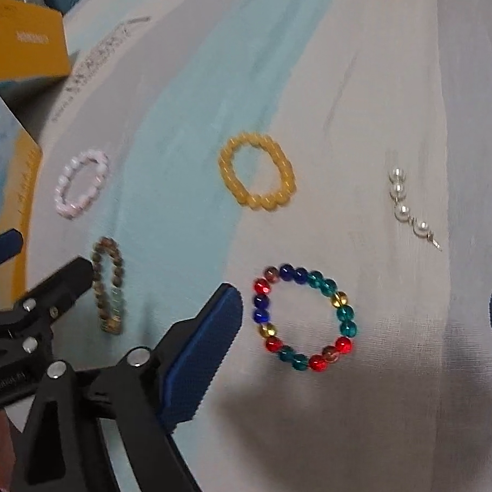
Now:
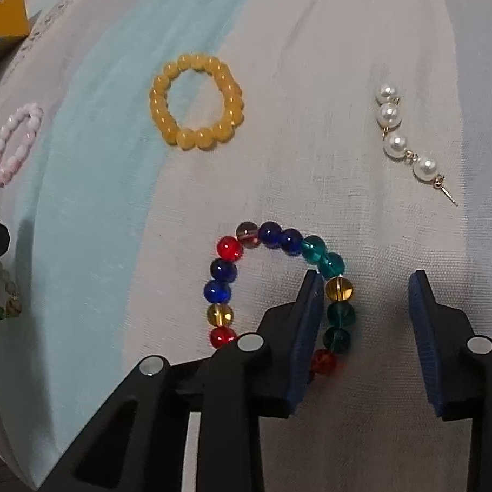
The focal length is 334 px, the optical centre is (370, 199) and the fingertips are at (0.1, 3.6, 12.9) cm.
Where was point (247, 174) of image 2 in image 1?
[302, 230]
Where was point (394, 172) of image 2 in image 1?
[401, 230]
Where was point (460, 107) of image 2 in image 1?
[448, 181]
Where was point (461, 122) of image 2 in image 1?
[448, 193]
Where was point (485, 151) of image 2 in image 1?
[464, 213]
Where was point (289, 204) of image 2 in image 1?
[331, 252]
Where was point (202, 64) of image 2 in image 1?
[259, 141]
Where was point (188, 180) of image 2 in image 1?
[259, 233]
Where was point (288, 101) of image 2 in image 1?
[327, 177]
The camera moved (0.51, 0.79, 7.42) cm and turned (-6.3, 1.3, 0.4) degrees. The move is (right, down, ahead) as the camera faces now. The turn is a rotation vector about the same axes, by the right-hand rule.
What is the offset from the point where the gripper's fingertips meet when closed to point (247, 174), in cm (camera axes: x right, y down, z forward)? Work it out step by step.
Same point in image 1: (302, 230)
Lens distortion: too large to triangulate
Depth by eye ~ 14.0 cm
Right of the camera ~ -5.4 cm
Down from the camera ~ -1.1 cm
Offset = (right, down, depth) - fingertips = (-5.4, -1.1, 14.0) - (0.1, 3.6, 12.9) = (-5.5, -4.7, 1.1) cm
Between the fingers? no
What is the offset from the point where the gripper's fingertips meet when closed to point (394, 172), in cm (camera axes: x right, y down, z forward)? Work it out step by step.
Same point in image 1: (401, 230)
Lens distortion: small
With the camera's turn undone = (401, 230) rotated by (6.3, -1.3, -0.4) degrees = (393, 193)
Shift in y = 193 - 172 = 21 px
Pixels from centre = 193 - 199 = -6 px
Depth = (focal length * move down - pixels from centre * move ahead) / shift = (334 * 0.79 - (-6) * 7.42) / 21 = (263.86 - (-44.52)) / 21 = 308.38 / 21 = 14.7 cm
Right of the camera = (x - centre x) * depth / focal length = (394 - 370) * 14.7 / 334 = 1.1 cm
Down from the camera = (y - centre y) * depth / focal length = (172 - 199) * 14.7 / 334 = -1.2 cm
Offset = (right, down, depth) - fingertips = (1.1, -1.2, 14.7) - (0.1, 3.6, 12.9) = (1.0, -4.8, 1.8) cm
Between the fingers? no
